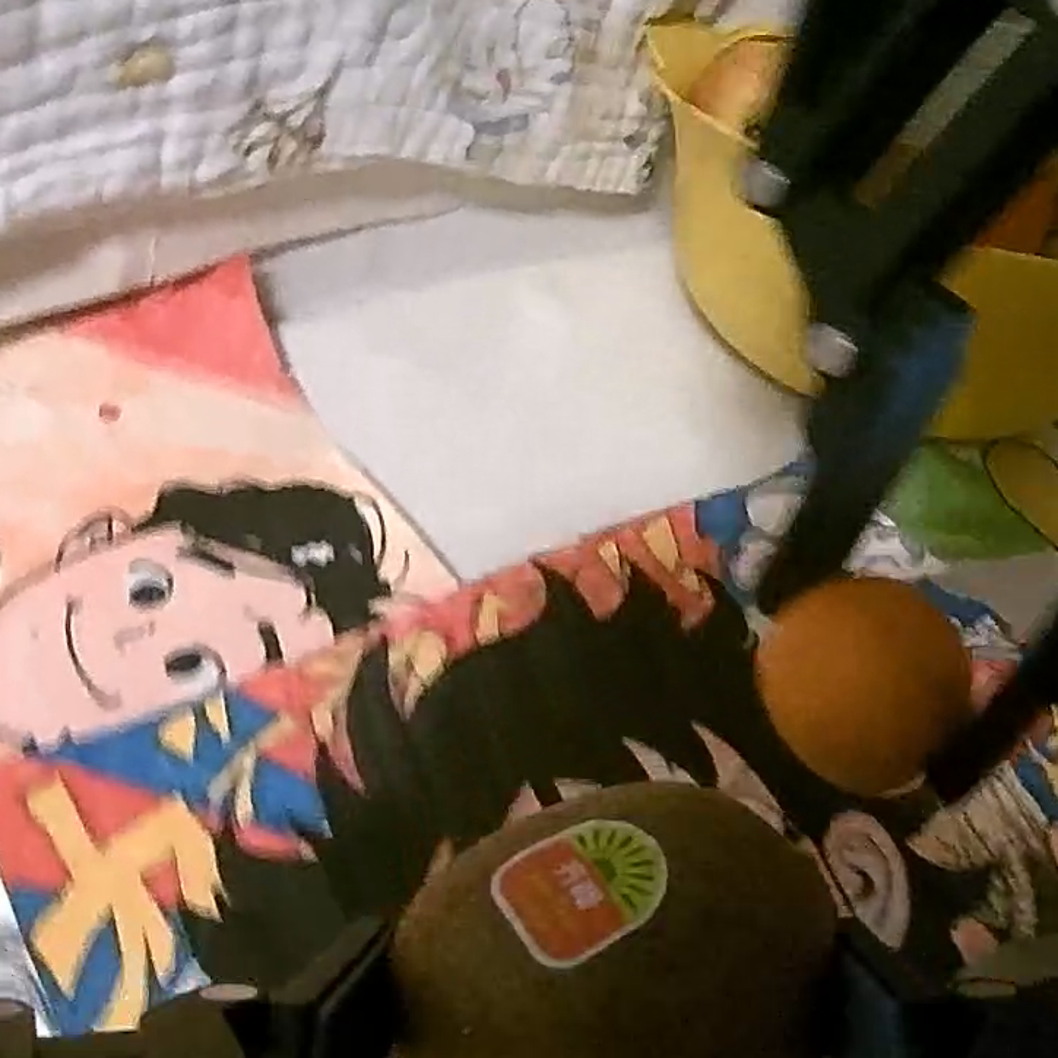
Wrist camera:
* **estimated depth of the small round orange fruit @ column 859, row 665:** 15.8 cm
* **width of the small round orange fruit @ column 859, row 665 in scene:** 3.2 cm
* **measured depth of the yellow bowl @ column 1054, row 323:** 29.6 cm
